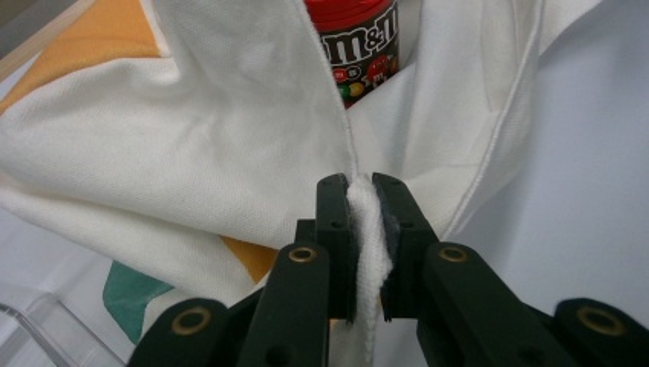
How much more distant than pixel (256, 152) is pixel (115, 317)? In cm, please. 3.2 centimetres
What's the camera's distance to pixel (378, 225)? In cm, please. 8.7 centimetres
What's the depth of pixel (311, 146) in this frame? In cm, please. 12.4 centimetres
Camera-wise, pixel (331, 32) or pixel (71, 194), which is closer? pixel (71, 194)
I'd like the distance from the camera to pixel (522, 260). In cm, please. 14.4 centimetres
